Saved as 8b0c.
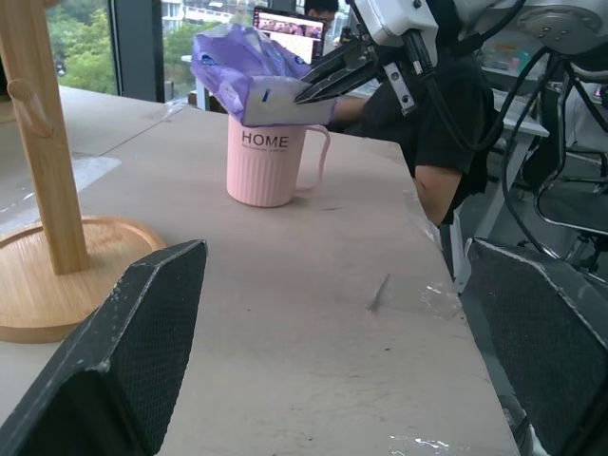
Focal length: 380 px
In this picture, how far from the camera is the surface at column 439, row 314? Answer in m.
0.284 m
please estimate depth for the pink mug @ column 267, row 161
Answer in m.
0.373 m
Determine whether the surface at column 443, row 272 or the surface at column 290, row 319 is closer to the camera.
the surface at column 290, row 319
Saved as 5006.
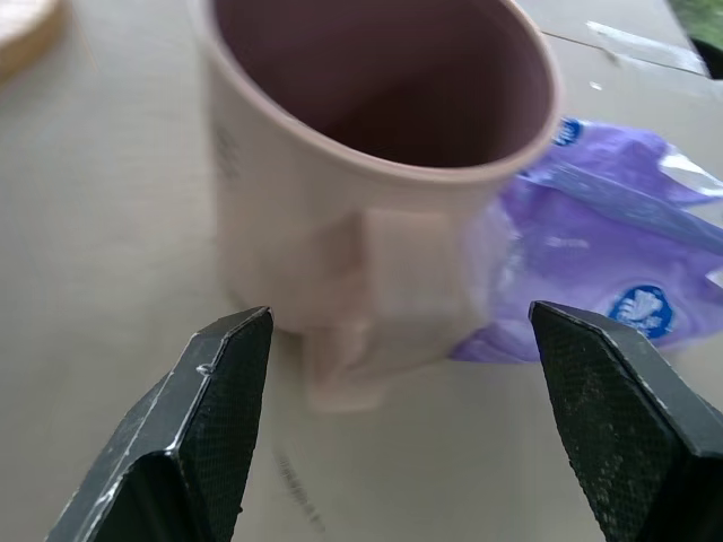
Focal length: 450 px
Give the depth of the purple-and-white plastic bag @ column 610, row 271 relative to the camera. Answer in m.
0.177 m
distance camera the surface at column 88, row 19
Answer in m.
0.211 m
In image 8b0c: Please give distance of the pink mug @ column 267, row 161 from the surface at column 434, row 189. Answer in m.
0.539 m
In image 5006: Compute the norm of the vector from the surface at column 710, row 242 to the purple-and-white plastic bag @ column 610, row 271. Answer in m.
0.041 m
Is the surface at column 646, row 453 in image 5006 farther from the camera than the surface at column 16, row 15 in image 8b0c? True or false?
false
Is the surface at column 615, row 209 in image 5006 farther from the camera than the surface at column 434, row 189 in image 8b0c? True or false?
false
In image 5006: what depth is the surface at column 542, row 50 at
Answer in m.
0.114 m
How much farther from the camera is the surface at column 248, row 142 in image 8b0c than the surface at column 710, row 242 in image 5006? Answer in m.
0.184 m
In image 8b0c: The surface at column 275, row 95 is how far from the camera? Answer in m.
0.319 m
